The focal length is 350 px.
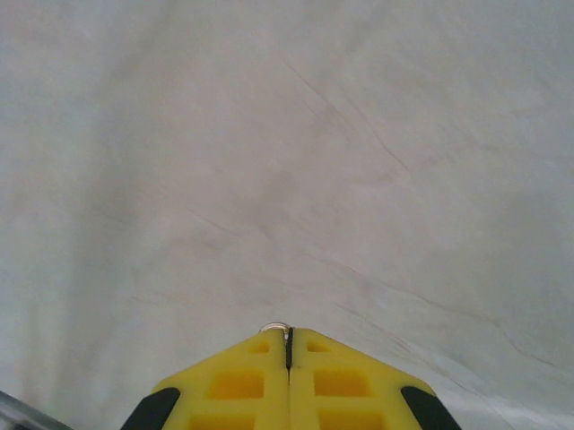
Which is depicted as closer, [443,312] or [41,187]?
[443,312]

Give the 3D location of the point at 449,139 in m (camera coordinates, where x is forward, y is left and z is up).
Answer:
(0.178, -0.085, 0.039)

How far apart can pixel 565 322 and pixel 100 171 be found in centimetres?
37.5

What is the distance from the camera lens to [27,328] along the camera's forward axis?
44.0cm

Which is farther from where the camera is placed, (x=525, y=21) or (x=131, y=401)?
(x=131, y=401)

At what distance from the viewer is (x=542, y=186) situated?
0.518 feet

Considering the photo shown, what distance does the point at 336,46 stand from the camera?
21.2 cm

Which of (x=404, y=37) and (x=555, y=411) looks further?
(x=404, y=37)

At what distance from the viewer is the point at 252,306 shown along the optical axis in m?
0.246

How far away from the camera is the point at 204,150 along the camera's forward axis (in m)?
0.272

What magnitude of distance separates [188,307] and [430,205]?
7.77 inches

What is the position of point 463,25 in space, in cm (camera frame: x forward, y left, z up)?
(17.5, -9.0, 9.6)

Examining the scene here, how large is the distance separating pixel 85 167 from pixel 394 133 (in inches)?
12.46

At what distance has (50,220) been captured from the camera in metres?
0.406

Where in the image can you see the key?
[276,329]

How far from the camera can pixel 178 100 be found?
11.29 inches

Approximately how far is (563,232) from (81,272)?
40.3 centimetres

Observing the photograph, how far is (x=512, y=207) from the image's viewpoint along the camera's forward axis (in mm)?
164
